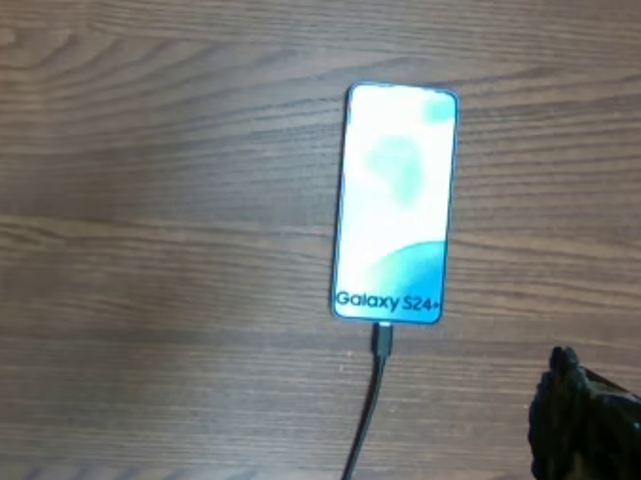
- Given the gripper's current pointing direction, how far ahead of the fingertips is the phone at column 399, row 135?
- 31.2cm
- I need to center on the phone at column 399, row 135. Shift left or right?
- right
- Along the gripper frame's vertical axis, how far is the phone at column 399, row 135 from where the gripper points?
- down by 8.7cm
